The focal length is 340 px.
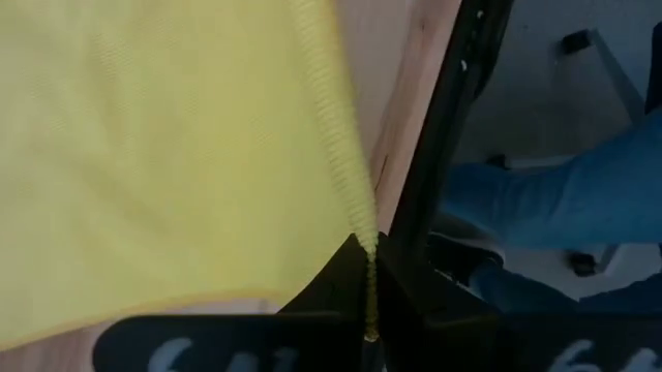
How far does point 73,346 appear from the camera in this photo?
21.4 centimetres

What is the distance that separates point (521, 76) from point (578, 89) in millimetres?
139

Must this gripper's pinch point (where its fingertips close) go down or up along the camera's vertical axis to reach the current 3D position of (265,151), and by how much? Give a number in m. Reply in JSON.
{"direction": "up", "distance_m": 0.041}

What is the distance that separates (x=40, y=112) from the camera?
0.197 m

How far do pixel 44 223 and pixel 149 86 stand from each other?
0.108m

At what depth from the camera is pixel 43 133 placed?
198mm

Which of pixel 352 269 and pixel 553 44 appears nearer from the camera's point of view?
pixel 352 269

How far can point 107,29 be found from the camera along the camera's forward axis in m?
0.191

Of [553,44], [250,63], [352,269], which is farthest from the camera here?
[553,44]

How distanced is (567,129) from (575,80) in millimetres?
119

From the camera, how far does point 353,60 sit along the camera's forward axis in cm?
19.4

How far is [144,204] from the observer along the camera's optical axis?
0.652 ft

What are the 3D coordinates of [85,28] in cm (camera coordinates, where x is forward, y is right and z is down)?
(19.2, -14.4, -9.3)

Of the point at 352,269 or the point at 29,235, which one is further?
the point at 29,235

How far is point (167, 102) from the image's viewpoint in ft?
0.634

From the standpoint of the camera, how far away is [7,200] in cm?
20.4

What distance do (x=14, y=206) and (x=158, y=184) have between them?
0.094 m

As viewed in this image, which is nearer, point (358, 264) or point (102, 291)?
point (358, 264)

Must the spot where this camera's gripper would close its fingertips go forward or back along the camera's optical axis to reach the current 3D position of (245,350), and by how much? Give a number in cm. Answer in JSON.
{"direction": "back", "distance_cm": 7.4}

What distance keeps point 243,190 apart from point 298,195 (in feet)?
0.107

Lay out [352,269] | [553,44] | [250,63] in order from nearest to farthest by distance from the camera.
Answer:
[352,269], [250,63], [553,44]

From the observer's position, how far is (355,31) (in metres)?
0.193

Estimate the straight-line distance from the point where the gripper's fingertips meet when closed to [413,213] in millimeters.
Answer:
94

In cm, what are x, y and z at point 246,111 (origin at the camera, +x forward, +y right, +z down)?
(19.0, -4.9, -4.5)

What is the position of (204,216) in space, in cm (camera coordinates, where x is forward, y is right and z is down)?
(19.8, -7.7, 1.6)

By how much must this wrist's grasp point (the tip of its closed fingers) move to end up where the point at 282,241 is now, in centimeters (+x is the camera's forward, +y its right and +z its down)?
(8.5, -4.0, 1.1)

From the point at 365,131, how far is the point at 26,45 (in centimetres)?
20.3
